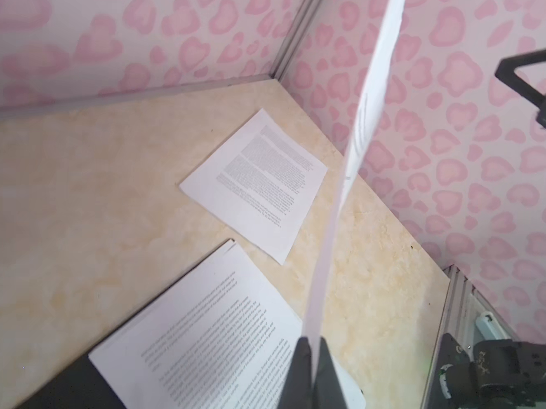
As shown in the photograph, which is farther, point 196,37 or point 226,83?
point 226,83

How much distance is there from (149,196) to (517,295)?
34.31 inches

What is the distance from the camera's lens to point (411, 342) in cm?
51.4

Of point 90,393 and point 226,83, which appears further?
point 226,83

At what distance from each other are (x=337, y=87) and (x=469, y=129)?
34.8 cm

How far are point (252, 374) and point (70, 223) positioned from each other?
29.0 centimetres

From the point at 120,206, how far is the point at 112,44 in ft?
0.80

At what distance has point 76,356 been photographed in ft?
1.05

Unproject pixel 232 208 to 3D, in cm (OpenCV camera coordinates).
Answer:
(-6.6, 0.5, 49.5)

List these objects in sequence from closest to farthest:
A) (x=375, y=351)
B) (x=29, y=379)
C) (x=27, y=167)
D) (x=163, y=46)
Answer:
(x=29, y=379), (x=27, y=167), (x=375, y=351), (x=163, y=46)

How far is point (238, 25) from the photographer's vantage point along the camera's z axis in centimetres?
60.1

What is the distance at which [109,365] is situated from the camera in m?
0.31

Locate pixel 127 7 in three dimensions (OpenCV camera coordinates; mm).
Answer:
(-212, -275, 434)

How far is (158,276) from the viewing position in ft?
1.28

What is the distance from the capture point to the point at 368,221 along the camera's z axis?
64.6cm

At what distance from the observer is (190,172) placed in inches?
19.58

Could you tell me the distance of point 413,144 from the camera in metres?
0.67

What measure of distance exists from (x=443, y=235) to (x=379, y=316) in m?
0.36

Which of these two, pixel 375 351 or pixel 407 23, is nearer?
pixel 375 351

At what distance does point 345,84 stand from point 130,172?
55.7cm

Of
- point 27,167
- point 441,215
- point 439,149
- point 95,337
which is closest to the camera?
point 95,337

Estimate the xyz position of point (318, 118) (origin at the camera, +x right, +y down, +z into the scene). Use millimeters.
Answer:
(139, -243, 814)

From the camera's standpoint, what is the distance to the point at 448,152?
627 mm
